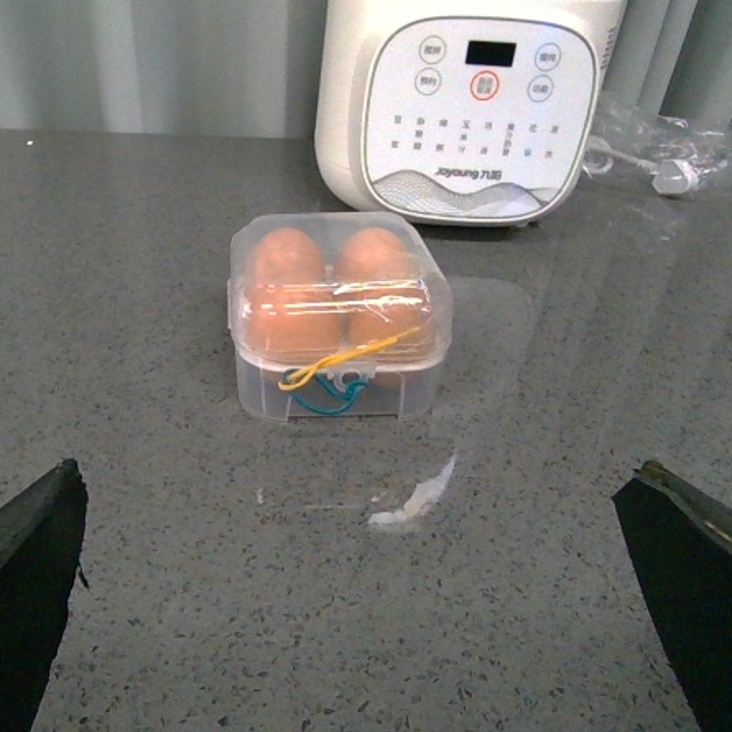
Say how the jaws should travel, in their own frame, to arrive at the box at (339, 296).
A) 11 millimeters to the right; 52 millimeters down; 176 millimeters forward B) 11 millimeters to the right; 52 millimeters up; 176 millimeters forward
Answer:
A
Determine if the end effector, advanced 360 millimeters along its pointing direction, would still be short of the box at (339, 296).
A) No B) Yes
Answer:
A
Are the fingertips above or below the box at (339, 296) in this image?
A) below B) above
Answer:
A
